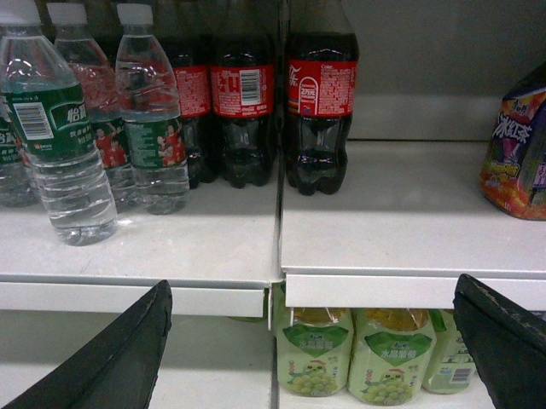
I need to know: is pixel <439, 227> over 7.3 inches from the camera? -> Yep.
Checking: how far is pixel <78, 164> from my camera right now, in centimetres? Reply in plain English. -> Pixel <78, 164> is at a depth of 31.7 centimetres.
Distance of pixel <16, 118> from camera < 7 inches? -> Nope.
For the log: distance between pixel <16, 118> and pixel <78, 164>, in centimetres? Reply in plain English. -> In the real scene, pixel <16, 118> and pixel <78, 164> are separated by 5.8 centimetres, point to point.
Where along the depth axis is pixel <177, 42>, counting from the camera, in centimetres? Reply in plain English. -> The depth of pixel <177, 42> is 38.7 centimetres.
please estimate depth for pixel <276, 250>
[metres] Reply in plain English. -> Pixel <276, 250> sits 0.361 metres from the camera.
